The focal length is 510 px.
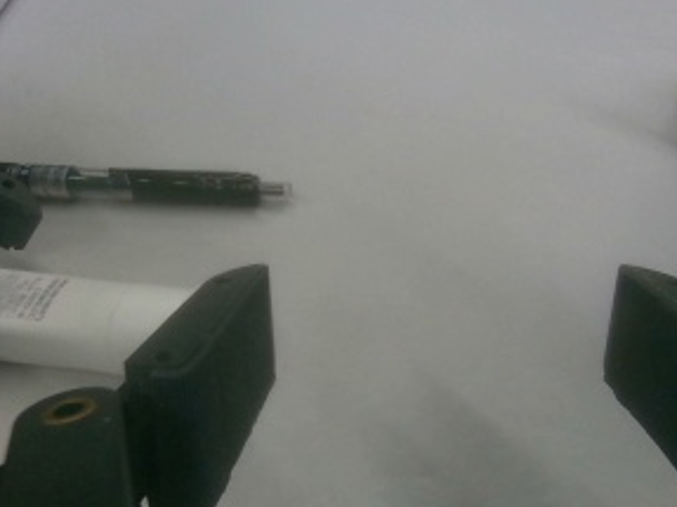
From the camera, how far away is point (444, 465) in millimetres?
125

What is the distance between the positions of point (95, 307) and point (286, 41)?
0.186 metres

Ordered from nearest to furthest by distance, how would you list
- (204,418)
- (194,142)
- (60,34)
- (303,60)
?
(204,418)
(194,142)
(303,60)
(60,34)

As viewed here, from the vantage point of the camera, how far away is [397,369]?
14.3cm

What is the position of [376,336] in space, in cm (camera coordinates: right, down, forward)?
(1.1, 2.4, 15.1)

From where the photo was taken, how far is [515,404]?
13.4 centimetres

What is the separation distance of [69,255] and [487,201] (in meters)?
0.144

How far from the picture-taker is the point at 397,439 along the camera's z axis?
0.130m

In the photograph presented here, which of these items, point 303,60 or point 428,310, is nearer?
point 428,310

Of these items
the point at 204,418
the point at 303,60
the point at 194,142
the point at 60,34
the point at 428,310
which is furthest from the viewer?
the point at 60,34

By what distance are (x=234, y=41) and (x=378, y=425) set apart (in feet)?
0.705

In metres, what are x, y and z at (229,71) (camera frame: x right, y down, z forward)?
(-0.050, -0.086, 0.251)

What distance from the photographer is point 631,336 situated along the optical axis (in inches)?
3.37

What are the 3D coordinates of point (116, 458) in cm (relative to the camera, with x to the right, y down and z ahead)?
(-2.3, 2.2, 5.6)

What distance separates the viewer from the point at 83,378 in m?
0.147

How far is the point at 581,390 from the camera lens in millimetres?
135

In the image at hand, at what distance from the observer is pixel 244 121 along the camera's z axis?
224 mm

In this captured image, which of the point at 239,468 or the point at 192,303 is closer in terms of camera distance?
the point at 192,303

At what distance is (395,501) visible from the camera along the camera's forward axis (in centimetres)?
12.0

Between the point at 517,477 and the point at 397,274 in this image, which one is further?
the point at 397,274

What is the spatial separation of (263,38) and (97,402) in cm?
24.1

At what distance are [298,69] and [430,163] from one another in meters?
0.091
